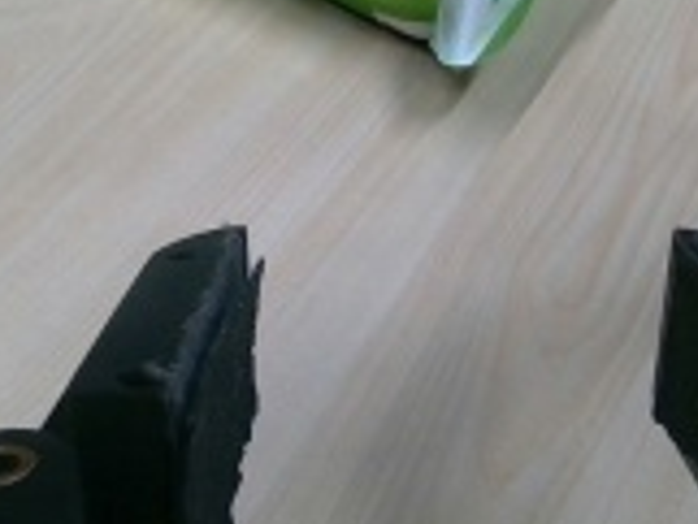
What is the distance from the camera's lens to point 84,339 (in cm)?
20.2

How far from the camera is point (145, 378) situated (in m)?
0.07

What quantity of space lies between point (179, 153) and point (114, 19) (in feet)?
0.20

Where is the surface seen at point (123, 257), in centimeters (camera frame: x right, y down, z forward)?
(-5.1, -0.1, 21.7)

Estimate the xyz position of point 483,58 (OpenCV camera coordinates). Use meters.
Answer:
(0.037, -0.057, 0.259)

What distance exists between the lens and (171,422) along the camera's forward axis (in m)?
0.07

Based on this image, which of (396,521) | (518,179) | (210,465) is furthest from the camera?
(518,179)

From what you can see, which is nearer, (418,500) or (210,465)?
(210,465)

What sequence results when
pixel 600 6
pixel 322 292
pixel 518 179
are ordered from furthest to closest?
pixel 600 6 → pixel 518 179 → pixel 322 292

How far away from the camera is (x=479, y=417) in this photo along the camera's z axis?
0.652ft

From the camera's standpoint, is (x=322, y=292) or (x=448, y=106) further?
(x=448, y=106)

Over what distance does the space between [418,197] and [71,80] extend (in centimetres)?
10.0

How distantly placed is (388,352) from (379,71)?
0.329 ft

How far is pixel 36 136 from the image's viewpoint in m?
0.24

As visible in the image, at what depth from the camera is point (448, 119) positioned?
0.26 m

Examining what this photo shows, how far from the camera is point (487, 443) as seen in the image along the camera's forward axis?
0.639 feet

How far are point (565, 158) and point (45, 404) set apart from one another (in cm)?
14.8

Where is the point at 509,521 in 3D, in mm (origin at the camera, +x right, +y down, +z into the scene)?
(31, 51, 183)

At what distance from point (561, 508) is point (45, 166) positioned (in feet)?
0.48

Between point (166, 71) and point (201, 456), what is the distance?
202 mm

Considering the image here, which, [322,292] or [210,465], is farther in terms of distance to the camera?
[322,292]

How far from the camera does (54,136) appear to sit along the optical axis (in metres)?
0.24

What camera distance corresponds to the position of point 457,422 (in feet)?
0.65
